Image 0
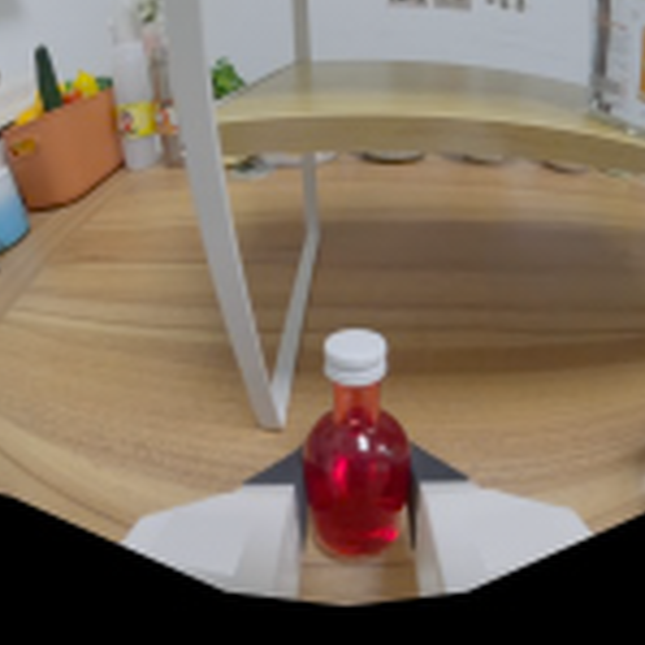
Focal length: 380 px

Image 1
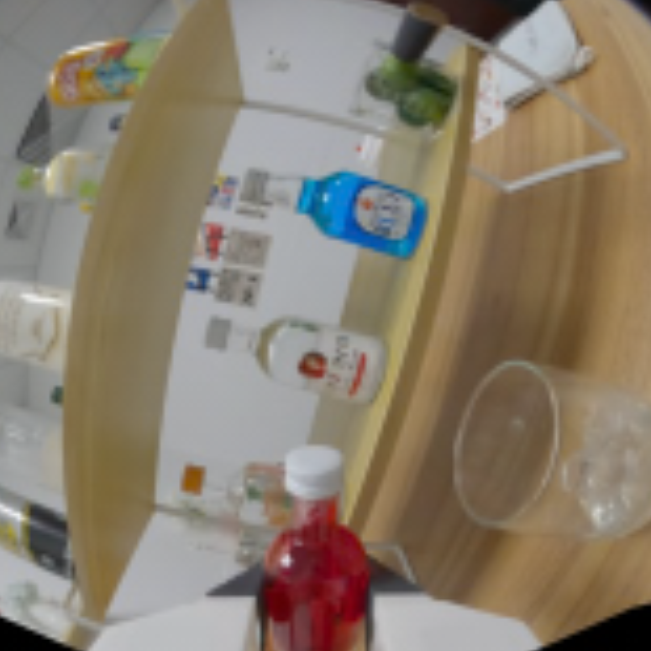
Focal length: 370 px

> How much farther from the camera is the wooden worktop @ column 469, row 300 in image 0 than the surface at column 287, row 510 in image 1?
3.1 inches.
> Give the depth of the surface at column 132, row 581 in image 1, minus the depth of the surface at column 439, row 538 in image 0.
32.7 inches.
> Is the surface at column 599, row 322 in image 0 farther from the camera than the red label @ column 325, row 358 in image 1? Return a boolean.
True
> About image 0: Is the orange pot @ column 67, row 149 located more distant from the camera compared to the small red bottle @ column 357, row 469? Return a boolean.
True
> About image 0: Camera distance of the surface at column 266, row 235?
13.9 inches.
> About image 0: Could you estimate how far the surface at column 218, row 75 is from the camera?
40.6 inches.
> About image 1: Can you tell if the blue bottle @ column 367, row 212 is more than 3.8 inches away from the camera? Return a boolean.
True
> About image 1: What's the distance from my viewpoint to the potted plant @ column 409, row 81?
6.6 inches.
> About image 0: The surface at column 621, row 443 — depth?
6.4 inches.
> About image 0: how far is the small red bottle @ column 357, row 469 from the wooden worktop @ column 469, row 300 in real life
7.9 inches.
